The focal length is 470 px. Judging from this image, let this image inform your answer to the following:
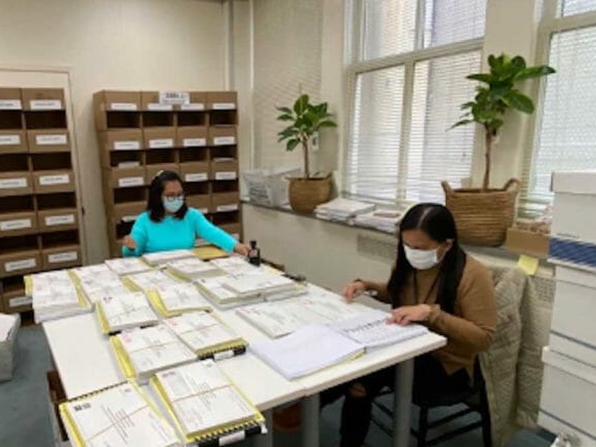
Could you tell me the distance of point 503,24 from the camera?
2.71 m

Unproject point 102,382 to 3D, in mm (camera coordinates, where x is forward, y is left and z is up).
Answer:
(1267, 571, -466)

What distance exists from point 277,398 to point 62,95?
11.1 ft

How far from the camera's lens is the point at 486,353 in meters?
2.14

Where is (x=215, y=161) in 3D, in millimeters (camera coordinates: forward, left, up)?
(4443, 798, 586)

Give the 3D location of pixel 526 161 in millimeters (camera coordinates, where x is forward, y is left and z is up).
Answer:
(2710, -1129, 305)

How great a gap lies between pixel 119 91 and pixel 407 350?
339cm

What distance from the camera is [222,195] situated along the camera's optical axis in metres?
4.54

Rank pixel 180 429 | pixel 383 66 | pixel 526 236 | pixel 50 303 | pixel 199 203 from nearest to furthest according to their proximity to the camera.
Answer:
pixel 180 429 < pixel 50 303 < pixel 526 236 < pixel 383 66 < pixel 199 203

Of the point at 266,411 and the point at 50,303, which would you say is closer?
the point at 266,411

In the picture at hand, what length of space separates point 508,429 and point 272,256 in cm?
238

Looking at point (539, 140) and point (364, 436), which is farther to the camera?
point (539, 140)

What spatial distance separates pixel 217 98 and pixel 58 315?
10.1 ft

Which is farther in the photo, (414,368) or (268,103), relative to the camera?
(268,103)

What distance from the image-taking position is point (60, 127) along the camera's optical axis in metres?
3.81

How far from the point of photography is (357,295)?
2.03 meters

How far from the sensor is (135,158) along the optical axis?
14.1ft

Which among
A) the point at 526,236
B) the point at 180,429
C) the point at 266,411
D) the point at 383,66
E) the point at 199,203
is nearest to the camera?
the point at 180,429

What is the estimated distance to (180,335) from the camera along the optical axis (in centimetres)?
154

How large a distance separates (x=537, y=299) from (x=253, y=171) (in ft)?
8.33

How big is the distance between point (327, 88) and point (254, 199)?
1172mm

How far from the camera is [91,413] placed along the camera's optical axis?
3.57 ft

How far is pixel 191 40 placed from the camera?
4.62 m
